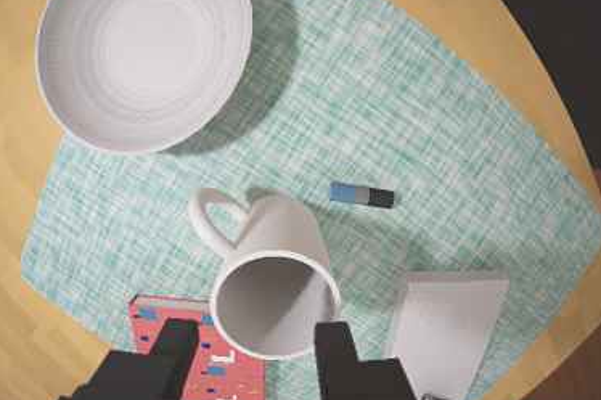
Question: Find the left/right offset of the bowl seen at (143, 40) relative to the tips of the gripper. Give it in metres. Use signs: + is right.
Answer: -0.10

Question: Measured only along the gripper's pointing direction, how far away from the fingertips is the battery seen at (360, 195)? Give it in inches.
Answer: 6

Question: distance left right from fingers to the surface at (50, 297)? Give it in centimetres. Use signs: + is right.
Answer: -23

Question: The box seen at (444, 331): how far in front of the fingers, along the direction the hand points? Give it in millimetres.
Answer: 137

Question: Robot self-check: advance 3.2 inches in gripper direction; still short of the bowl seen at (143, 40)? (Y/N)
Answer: Y

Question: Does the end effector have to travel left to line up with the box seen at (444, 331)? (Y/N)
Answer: N

